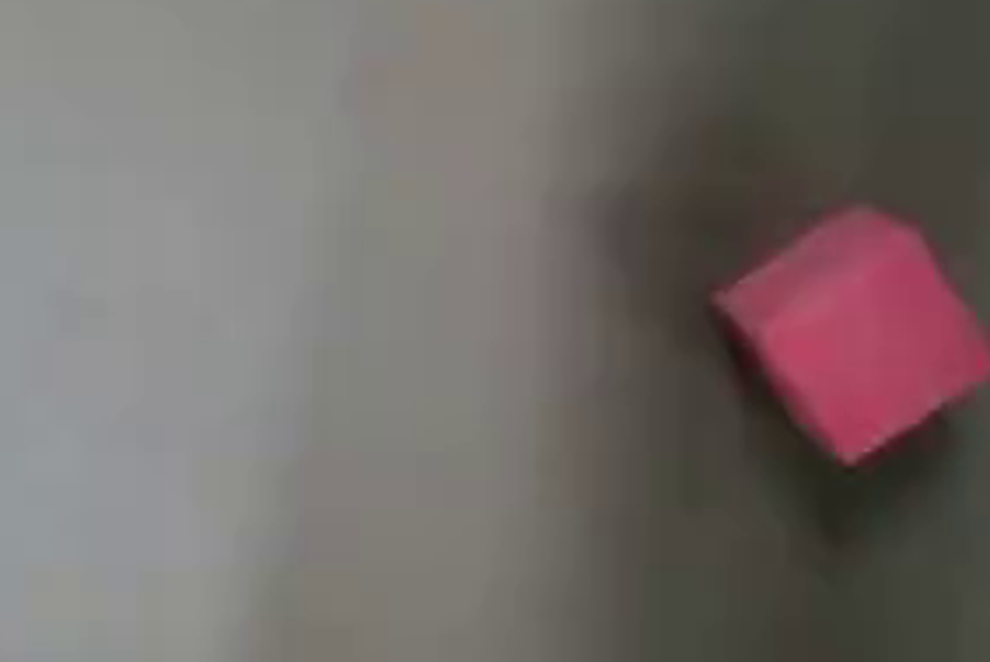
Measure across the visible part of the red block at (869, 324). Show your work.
Real size ≈ 6.5 cm
Edges: (777, 389), (941, 275)
Apparent size = √((941 - 777)² + (389 - 275)²) = 200 px
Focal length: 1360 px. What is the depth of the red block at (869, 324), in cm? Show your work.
Depth = focal length · real size / apparent size = 1360 · 6.5 / 200 = 44.2 cm
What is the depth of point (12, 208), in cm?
53.0
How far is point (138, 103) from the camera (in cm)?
51.8
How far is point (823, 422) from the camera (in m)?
0.468
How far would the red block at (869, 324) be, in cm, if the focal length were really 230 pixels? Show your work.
Depth = focal length · real size / apparent size = 230 · 6.5 / 200 = 7.5 cm
